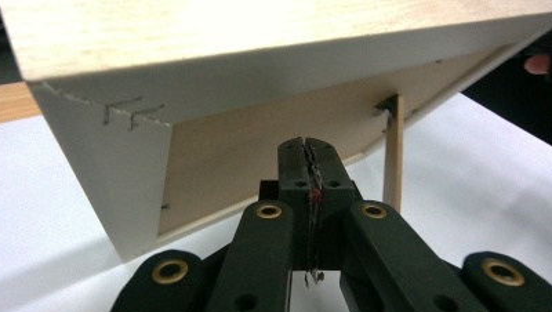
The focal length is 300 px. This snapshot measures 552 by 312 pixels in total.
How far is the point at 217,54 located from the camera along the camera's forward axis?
0.063 m

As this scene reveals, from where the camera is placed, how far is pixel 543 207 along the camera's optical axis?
12.92 inches

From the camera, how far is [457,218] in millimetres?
293

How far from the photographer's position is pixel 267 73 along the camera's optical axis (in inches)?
3.08

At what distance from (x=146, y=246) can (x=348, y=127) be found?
155 mm

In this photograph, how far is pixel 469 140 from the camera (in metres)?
0.397

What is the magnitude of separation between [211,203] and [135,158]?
12.5cm

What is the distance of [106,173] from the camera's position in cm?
8.7

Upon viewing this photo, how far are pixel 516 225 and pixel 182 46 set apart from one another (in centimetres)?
36.8

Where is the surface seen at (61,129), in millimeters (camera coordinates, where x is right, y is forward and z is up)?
(-44, 61, 6)

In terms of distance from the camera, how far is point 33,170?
246 millimetres

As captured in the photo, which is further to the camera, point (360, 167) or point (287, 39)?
point (360, 167)

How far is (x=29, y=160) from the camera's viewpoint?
0.252 m

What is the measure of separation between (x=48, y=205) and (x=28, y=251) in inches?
1.50

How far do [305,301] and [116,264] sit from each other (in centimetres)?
13.4

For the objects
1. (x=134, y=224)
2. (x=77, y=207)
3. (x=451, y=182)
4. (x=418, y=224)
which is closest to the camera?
(x=134, y=224)

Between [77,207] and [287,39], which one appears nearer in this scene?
[287,39]

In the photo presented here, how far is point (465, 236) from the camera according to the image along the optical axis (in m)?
0.279

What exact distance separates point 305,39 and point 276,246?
50 millimetres

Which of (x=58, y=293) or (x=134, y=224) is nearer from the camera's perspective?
(x=134, y=224)

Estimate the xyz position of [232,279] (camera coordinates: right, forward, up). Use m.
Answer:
(-0.007, 0.051, -0.021)

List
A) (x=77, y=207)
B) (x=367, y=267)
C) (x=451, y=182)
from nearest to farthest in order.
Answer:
(x=367, y=267) < (x=77, y=207) < (x=451, y=182)

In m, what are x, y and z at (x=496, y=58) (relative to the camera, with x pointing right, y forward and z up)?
(0.138, 0.186, 0.061)
